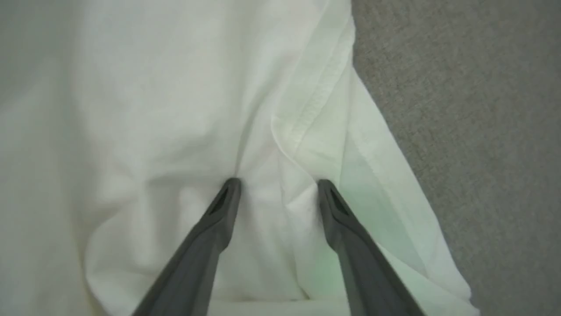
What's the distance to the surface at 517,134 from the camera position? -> 122 mm
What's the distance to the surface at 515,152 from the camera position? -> 123 mm
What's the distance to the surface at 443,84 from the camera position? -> 108 mm
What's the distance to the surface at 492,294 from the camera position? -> 127 mm
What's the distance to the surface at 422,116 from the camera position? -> 105 mm
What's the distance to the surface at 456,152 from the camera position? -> 112 mm
